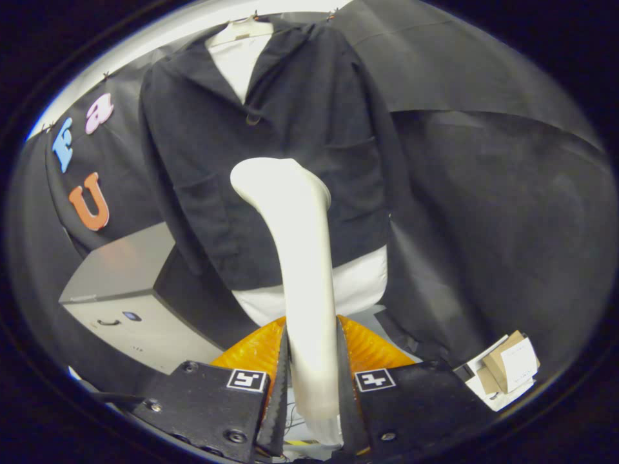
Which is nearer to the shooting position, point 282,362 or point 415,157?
point 282,362

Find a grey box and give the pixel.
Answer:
(124, 296)

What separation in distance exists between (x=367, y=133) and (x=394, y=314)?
1.19 metres

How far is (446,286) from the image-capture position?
2.360 feet

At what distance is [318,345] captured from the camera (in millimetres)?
105

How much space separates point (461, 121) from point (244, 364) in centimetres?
62.6

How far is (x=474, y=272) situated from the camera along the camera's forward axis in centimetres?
53.2

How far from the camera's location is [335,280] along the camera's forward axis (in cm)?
40.2

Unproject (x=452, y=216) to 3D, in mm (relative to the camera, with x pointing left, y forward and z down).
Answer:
(-448, 540, -57)

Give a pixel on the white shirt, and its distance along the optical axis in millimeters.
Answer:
(356,287), 414 millimeters

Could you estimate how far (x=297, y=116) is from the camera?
0.28m

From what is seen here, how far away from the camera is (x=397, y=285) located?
1005mm

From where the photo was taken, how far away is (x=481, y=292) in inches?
20.39

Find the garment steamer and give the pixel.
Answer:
(298, 258)

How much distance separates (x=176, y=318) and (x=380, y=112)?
0.59 m

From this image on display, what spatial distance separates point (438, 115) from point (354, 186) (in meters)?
0.39

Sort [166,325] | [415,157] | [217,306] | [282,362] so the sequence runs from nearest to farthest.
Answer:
[282,362]
[166,325]
[217,306]
[415,157]

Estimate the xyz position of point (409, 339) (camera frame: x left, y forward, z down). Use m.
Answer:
(-0.597, 0.985, 0.744)

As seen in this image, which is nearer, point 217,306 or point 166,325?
point 166,325

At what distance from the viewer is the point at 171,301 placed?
0.28 m

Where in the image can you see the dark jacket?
(284, 129)
